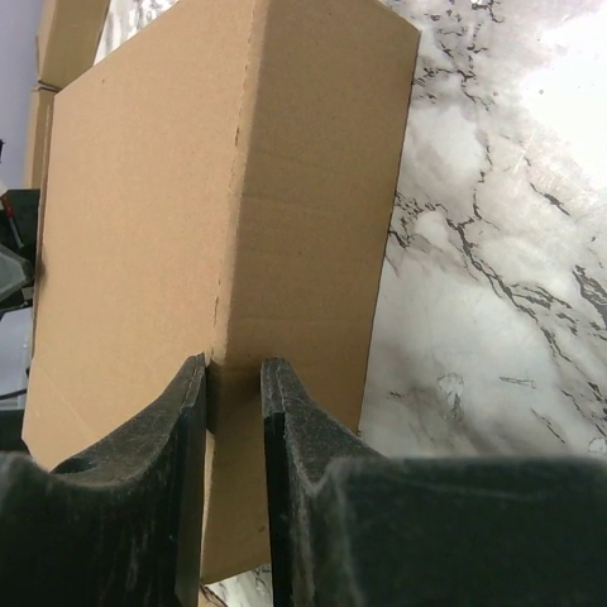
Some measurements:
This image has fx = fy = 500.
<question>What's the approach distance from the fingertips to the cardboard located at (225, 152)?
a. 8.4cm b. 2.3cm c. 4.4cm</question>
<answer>c</answer>
